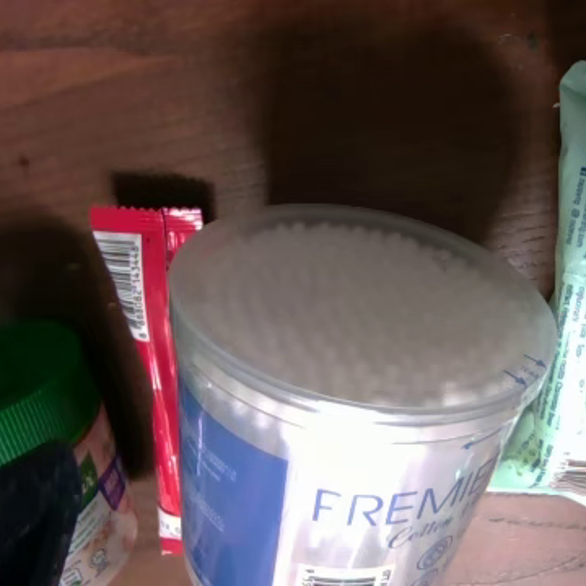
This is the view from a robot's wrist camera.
Does dragging the red sachet at <152, 318> leftward take it away from the middle of the image?
A: no
B: yes
=> B
Which edge of the image, right or left, is the red sachet at <152, 318> closer to than the gripper is?
A: right
B: left
=> B
